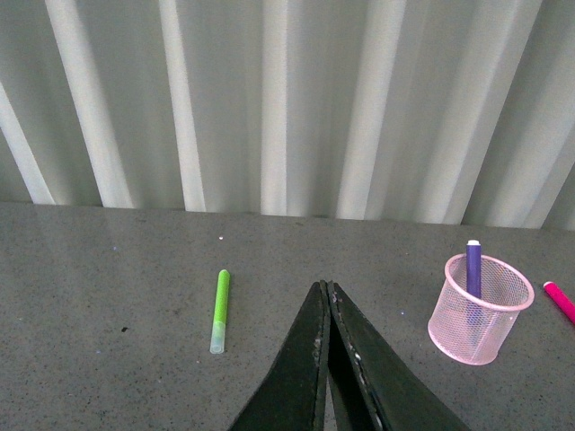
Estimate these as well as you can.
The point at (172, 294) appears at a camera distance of 48.3 cm.
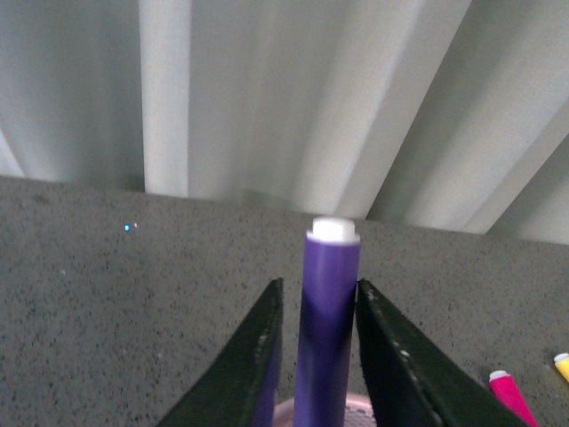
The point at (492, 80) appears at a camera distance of 30.9 cm.
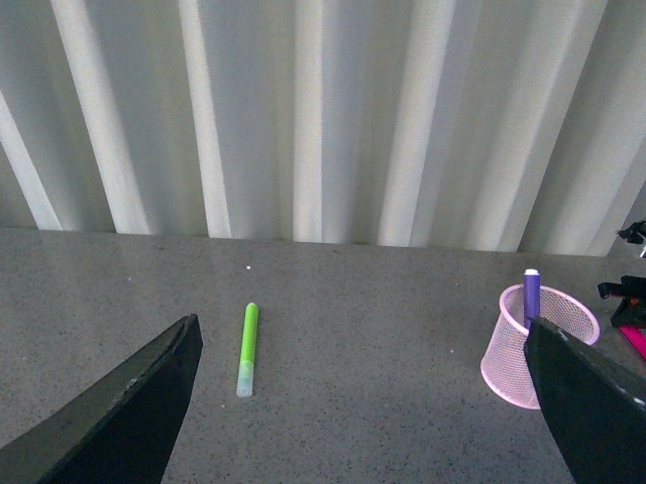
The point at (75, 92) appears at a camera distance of 56.6 cm.
